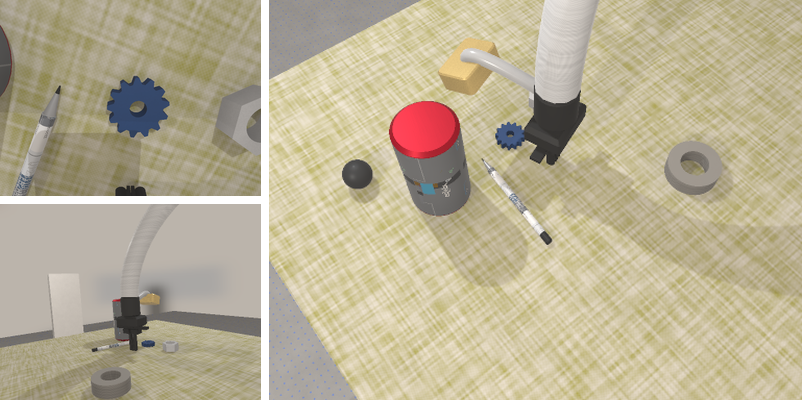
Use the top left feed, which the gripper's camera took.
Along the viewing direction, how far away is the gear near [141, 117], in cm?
10.2 centimeters
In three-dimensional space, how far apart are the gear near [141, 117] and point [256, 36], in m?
0.076 meters
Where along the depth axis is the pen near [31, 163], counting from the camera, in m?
0.103 meters
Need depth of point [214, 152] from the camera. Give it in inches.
4.8 inches
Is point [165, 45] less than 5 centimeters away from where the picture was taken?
No
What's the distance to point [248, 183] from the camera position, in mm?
131 millimeters
